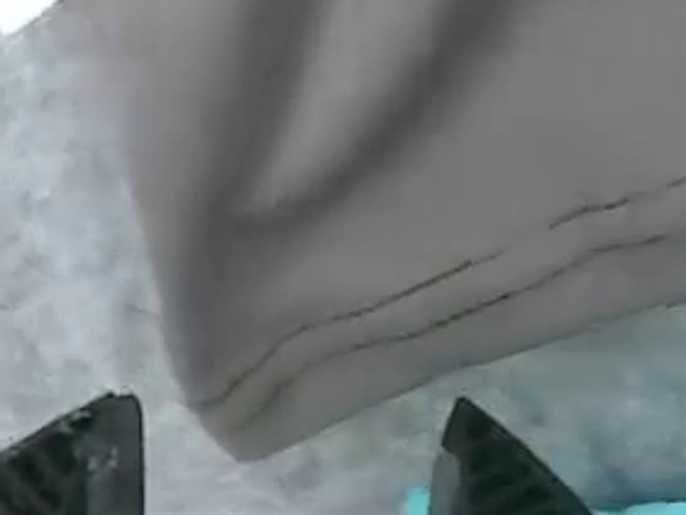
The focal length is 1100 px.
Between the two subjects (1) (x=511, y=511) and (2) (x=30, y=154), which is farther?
(2) (x=30, y=154)

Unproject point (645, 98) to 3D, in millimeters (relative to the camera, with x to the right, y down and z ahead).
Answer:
(39, -21, 149)

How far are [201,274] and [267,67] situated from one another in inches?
1.40

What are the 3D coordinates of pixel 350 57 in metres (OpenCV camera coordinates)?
(0.001, -0.027, 0.150)

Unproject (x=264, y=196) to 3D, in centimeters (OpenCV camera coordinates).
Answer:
(-1.1, -0.9, 16.2)

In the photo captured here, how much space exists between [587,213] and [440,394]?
0.133 feet

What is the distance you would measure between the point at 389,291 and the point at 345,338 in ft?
0.04

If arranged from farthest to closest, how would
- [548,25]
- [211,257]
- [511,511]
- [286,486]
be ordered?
[286,486], [211,257], [548,25], [511,511]

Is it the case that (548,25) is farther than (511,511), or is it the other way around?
(548,25)

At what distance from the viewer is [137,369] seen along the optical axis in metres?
0.19

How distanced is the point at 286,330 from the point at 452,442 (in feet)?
0.17

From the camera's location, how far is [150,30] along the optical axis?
153mm

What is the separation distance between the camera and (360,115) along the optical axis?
0.503 feet

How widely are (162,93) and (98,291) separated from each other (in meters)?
0.04

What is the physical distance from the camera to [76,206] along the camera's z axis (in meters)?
0.18

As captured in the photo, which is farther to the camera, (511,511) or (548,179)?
(548,179)

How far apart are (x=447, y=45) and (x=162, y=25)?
0.130ft

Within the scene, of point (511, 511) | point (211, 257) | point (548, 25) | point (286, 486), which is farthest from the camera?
point (286, 486)

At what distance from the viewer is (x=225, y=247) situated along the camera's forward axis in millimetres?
167

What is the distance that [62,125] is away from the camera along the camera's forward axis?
16.9cm

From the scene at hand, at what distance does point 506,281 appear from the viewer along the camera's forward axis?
16.3 cm

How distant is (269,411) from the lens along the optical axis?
0.18 metres

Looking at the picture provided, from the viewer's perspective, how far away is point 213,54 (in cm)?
15.2
